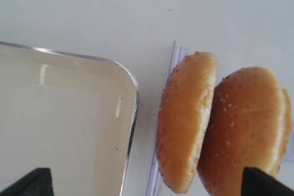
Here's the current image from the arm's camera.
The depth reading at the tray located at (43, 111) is twenty-five centimetres.
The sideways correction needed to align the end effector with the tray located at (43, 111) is nine centimetres to the left.
